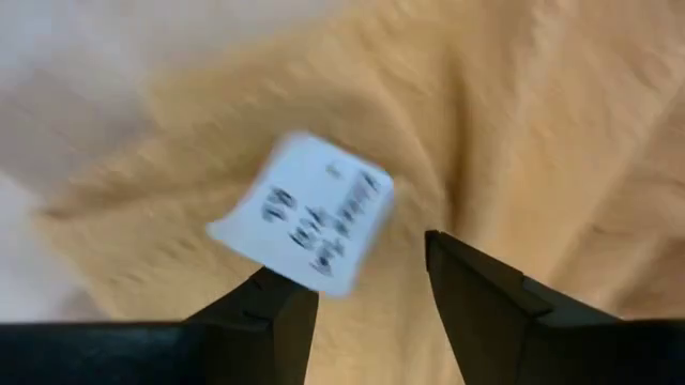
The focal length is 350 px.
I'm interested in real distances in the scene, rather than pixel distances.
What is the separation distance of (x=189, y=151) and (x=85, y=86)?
0.031m

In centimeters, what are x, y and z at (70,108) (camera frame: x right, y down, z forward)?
(-7.3, -2.3, 9.2)

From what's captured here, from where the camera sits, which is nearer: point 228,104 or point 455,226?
point 228,104

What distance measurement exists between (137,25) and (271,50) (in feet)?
0.116

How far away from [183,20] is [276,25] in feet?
0.084

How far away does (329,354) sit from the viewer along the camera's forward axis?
0.446 feet

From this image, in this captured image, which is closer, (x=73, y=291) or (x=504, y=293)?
(x=504, y=293)

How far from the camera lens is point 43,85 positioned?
89 mm

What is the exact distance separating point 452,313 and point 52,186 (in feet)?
0.375

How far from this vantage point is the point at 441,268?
93mm

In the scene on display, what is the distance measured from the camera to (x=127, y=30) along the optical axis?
91 mm

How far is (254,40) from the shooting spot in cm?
10.1

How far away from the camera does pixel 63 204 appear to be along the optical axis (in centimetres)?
9.7

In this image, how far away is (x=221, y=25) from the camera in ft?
0.319

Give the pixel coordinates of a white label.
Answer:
[305, 225]

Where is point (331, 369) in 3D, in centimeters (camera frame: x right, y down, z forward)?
(-0.4, 7.1, 13.8)

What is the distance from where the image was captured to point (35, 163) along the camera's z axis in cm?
9.3

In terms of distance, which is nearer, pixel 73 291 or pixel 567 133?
pixel 73 291
